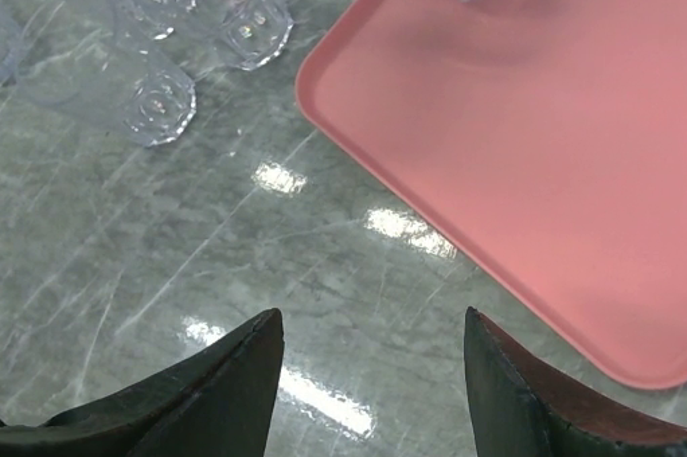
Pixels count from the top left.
- Can you see if the pink tray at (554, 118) is left of the fingertips? Return a boolean.
= False
- Would the gripper still be short of the pink tray after advancing 43 centimetres in the direction it points? Return a boolean.
= False
